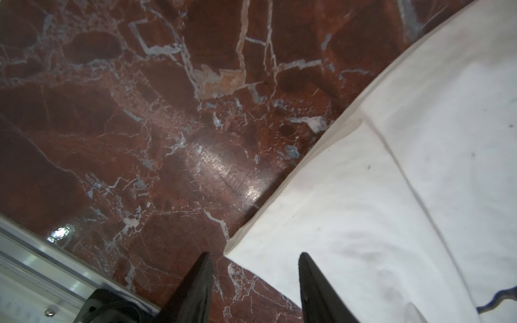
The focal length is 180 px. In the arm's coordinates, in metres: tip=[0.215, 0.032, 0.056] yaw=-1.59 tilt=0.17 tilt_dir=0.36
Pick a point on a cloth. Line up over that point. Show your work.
Cloth: pixel (395, 202)
Spot straight below the gripper: (259, 209)
Offset right in the picture ≈ 0.100 m
Offset up in the picture ≈ 0.009 m
Picture right, in the arm's axes = (cos(yaw), sin(yaw)) = (cos(-1.59), sin(-1.59)) = (-0.019, -1.000)
Picture up, in the arm's axes = (-sin(yaw), cos(yaw)) = (1.000, -0.019)
Move = offset right * picture right + offset up * picture up = 0.100 * (-0.019, -1.000) + 0.009 * (1.000, -0.019) = (0.007, -0.100) m
Goal = tip + move = (0.215, 0.032) + (0.007, -0.100) = (0.222, -0.068) m
Length of the move = sqrt(0.007^2 + (-0.100)^2) = 0.100 m
Lined up before the move (within 0.02 m)? 0.100 >= 0.02, so no
